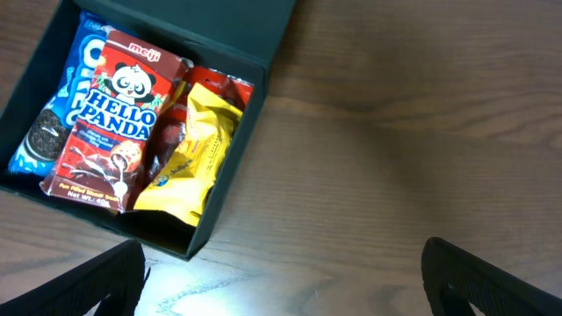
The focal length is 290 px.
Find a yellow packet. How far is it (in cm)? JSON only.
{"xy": [174, 194], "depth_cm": 24.0}
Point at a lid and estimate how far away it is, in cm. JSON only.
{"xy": [239, 26], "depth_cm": 25.9}
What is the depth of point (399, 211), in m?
0.326
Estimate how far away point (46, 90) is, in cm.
26.4
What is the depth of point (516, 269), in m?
0.326
